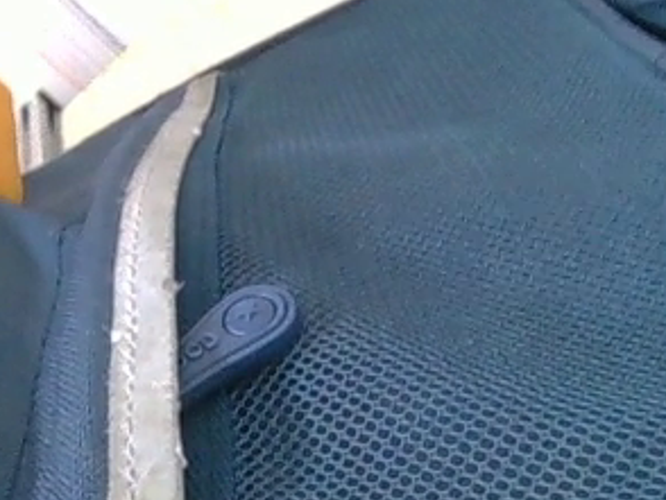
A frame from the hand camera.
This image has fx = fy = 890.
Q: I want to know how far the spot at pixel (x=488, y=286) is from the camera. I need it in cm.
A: approx. 13.2 cm
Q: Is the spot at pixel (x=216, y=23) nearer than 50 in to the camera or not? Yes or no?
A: yes
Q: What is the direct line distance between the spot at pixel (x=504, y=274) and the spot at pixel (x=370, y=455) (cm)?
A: approx. 3.7 cm
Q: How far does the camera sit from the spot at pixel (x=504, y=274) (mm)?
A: approx. 132 mm
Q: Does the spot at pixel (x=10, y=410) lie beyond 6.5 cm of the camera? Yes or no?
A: yes
